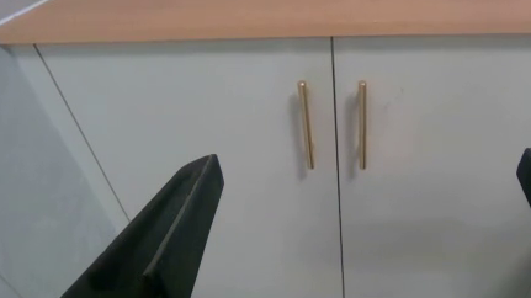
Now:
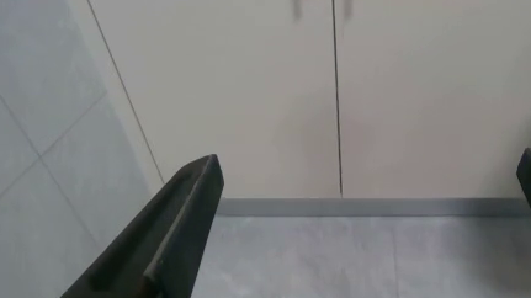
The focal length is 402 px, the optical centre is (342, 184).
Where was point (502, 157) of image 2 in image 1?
[501, 278]
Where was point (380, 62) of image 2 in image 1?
[382, 210]
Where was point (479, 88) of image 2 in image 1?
[480, 229]
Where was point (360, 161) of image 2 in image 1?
[362, 282]
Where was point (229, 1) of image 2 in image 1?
[235, 166]
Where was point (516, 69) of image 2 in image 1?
[517, 216]
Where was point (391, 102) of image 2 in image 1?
[393, 240]
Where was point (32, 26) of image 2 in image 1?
[44, 210]
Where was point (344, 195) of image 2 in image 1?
out of view
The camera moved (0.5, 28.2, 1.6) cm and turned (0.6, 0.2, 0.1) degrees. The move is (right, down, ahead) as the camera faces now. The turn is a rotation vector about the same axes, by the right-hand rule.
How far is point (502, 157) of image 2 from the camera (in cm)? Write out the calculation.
In image 1: (501, 278)
Lens distortion: small
Without the rotation = (501, 278) rotated by (-0.6, -0.2, -0.1) degrees = (500, 282)
Parallax in y = 282 - 157 = 125 px
Pixels from centre = 282 - 184 = 98 px
Depth = (focal length * move down - pixels from centre * move ahead) / parallax = (402 * 28.2 - 98 * 1.6) / 125 = (11336.4 - 156.8) / 125 = 11179.6 / 125 = 89.4 cm
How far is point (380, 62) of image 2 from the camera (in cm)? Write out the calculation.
In image 1: (382, 210)
Lens distortion: small
Without the rotation = (382, 210) rotated by (-0.6, -0.2, -0.1) degrees = (381, 214)
Parallax in y = 214 - 62 = 152 px
Pixels from centre = 214 - 184 = 30 px
Depth = (focal length * move down - pixels from centre * move ahead) / parallax = (402 * 28.2 - 30 * 1.6) / 152 = (11336.4 - 48) / 152 = 11288.4 / 152 = 74.3 cm
